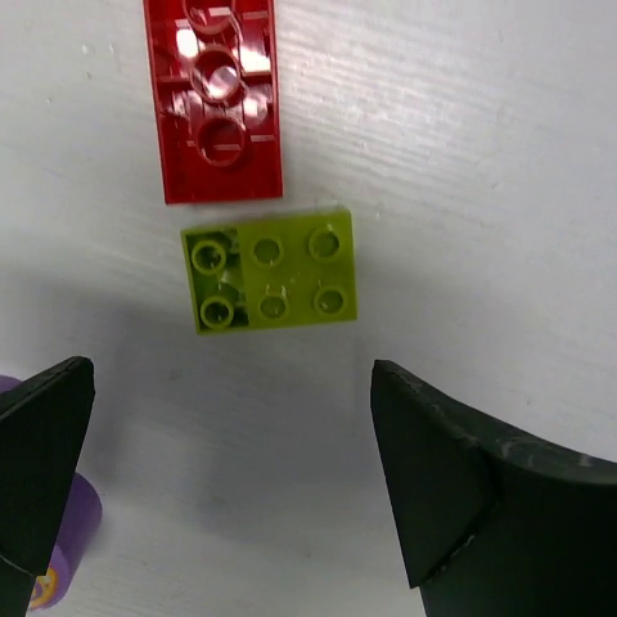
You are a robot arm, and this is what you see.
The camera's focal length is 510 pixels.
<question>If you measured the lime green lego seen at column 273, row 273 with a tape, what would you get along its longest side? A rough figure will do.</question>
<answer>roughly 5 centimeters</answer>
<question>Which of these is closer to the viewer: the lime green lego seen at column 273, row 273 or the small red lego seen at column 212, row 57?</question>
<answer>the small red lego</answer>
<question>Would you say the lime green lego seen at column 273, row 273 is wider than 5.3 centimeters?</question>
<answer>nope</answer>
<question>need distance the small red lego seen at column 212, row 57 to the lime green lego seen at column 273, row 273
A rough figure will do.</question>
<answer>roughly 6 centimeters</answer>
